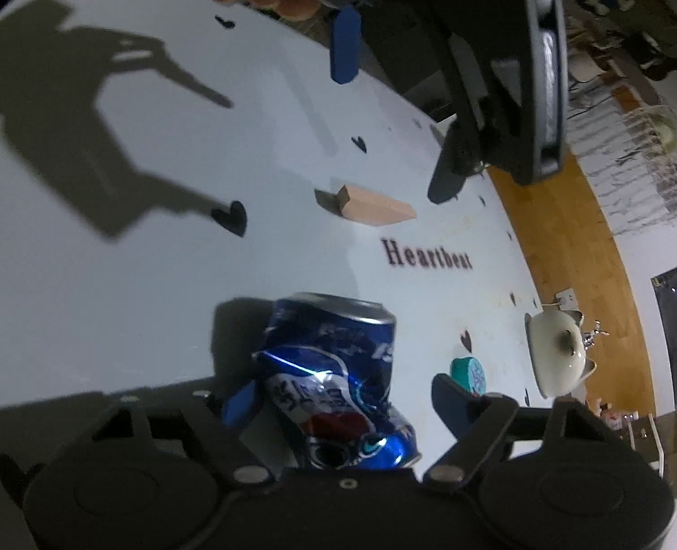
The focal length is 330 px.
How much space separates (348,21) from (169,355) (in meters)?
0.202

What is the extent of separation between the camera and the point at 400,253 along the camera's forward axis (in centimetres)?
31.6

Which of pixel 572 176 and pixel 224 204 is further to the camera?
pixel 572 176

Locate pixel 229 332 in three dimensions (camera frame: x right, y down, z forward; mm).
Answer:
(-56, 29, 162)

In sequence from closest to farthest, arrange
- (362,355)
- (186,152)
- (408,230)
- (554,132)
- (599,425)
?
(599,425), (554,132), (362,355), (186,152), (408,230)

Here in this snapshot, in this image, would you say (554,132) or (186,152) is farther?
(186,152)

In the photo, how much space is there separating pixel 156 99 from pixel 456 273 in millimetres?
372

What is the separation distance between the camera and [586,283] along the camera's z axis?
112.9cm

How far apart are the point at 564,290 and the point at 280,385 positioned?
1.460 metres

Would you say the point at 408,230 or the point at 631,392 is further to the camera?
the point at 631,392

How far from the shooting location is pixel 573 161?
1.144 m

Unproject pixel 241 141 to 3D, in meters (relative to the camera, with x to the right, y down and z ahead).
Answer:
(-0.070, -0.096, 0.220)

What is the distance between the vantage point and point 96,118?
5.53 inches

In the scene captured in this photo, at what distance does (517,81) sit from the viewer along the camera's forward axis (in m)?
0.086

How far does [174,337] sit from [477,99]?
16.4 centimetres

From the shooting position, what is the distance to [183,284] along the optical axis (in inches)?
6.03

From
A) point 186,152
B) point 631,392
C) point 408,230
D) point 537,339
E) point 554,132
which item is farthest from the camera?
point 631,392

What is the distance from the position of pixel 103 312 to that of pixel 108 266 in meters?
0.022

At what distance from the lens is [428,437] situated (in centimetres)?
23.9

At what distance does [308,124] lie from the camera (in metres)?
0.294

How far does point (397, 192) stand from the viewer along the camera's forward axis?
0.369 m

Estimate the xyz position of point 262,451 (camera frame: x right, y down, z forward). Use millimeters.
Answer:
(-38, 86, 144)

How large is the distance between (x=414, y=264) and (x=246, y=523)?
30.6 centimetres
